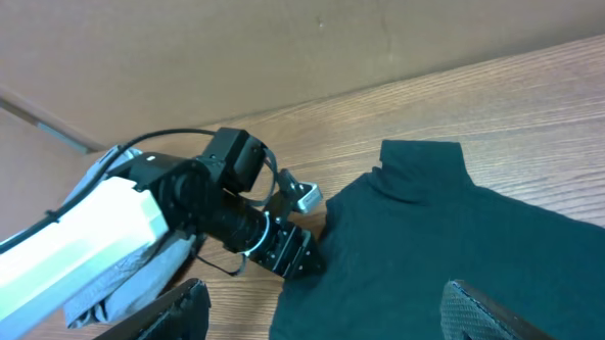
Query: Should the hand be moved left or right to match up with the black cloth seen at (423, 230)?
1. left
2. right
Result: 2. right
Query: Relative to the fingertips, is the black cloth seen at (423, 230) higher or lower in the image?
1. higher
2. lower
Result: 1. higher
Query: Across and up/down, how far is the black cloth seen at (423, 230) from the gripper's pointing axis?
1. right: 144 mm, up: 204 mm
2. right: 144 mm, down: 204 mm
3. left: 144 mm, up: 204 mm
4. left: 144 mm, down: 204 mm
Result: 2. right: 144 mm, down: 204 mm
